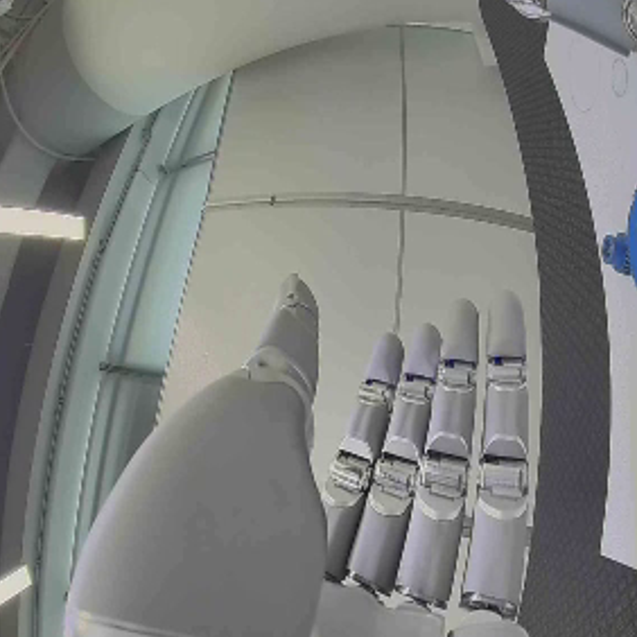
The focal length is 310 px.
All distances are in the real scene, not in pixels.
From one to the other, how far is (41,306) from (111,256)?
497 mm

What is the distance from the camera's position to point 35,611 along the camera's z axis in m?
0.97

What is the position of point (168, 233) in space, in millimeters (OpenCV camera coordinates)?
(-958, -479, 1850)

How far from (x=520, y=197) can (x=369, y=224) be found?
1.602 ft

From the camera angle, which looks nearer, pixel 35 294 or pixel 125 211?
pixel 35 294

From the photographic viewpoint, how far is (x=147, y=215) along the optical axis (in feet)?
6.35

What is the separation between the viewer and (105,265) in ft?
5.24

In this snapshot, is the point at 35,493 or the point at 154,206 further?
the point at 154,206

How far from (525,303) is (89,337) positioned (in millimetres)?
2092

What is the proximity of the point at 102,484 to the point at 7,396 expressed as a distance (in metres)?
0.78

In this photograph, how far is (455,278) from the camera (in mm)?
846

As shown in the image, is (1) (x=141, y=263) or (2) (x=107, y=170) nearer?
(2) (x=107, y=170)

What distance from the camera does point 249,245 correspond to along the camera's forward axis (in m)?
1.08

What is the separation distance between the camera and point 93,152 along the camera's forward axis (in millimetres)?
1524

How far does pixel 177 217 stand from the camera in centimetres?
185.4

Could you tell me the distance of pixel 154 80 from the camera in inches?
47.74

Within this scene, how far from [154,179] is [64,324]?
1063 mm

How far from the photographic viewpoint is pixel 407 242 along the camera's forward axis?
0.91 meters

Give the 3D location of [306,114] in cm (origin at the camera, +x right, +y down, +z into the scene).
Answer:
(-3.5, -65.2, 114.6)

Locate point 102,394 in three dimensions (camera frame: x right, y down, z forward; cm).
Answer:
(-139.8, 33.6, 164.4)

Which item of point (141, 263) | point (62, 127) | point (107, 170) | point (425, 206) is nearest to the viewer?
point (425, 206)

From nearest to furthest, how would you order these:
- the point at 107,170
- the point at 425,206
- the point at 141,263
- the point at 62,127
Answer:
1. the point at 425,206
2. the point at 62,127
3. the point at 107,170
4. the point at 141,263

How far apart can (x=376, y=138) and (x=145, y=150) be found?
1.58 metres
